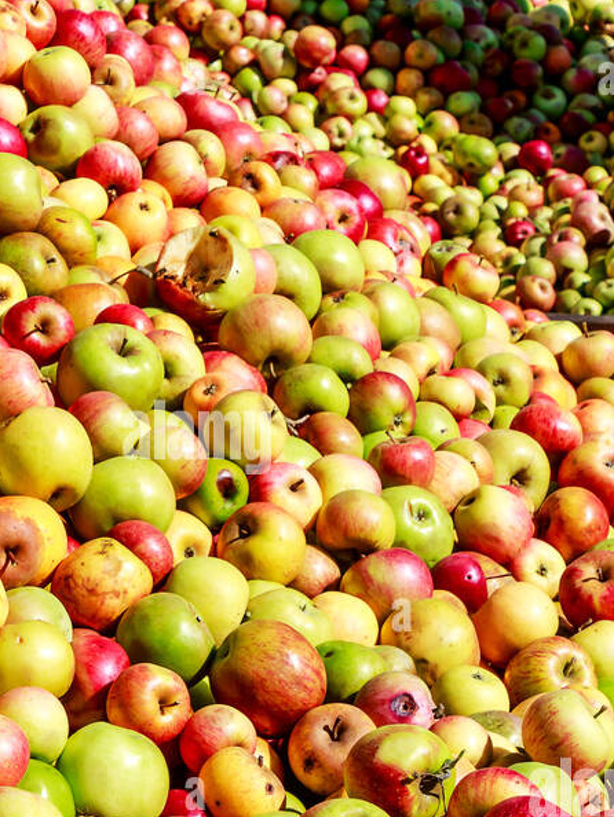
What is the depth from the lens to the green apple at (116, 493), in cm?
349.2
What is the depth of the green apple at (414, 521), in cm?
385.7
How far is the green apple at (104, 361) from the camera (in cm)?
367.0
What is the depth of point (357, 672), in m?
3.305
